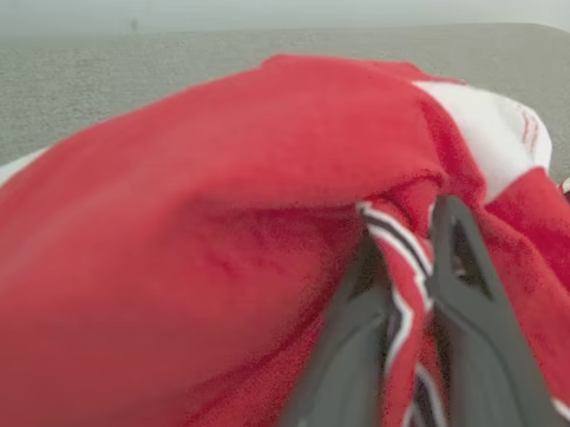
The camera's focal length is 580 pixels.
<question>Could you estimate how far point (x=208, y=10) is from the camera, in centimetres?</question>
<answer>Somewhere near 56.6 cm.</answer>
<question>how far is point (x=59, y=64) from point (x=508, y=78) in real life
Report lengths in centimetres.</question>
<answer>It comes to 36.0 cm.</answer>
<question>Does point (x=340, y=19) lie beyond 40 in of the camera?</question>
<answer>no</answer>
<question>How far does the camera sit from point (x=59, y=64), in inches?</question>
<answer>The camera is 15.5 in from point (x=59, y=64).</answer>
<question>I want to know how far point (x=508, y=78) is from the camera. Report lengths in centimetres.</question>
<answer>The depth is 49.7 cm.</answer>
